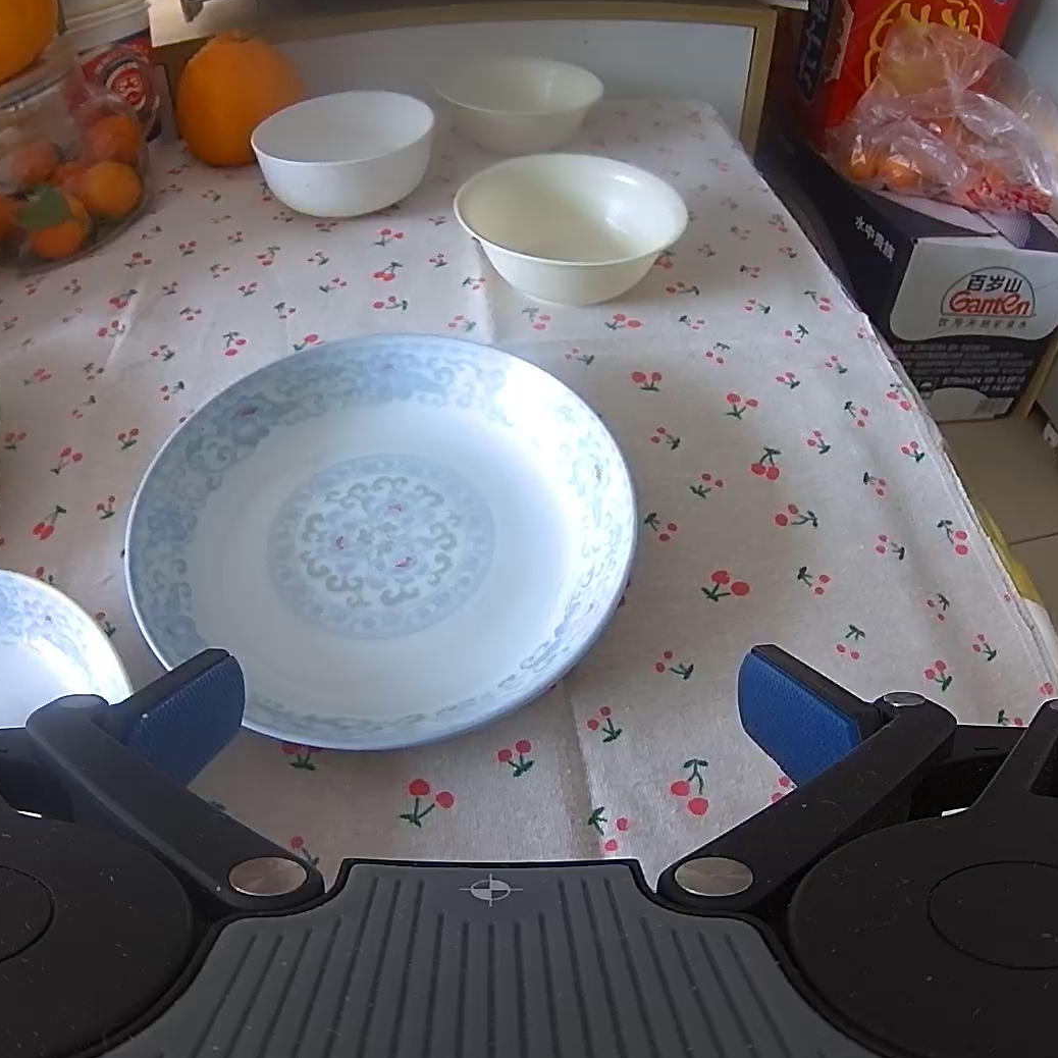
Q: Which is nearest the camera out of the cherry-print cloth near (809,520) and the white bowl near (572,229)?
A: The cherry-print cloth.
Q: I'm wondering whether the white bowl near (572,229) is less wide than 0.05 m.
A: No.
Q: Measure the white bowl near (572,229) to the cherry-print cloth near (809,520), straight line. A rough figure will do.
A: 8 in.
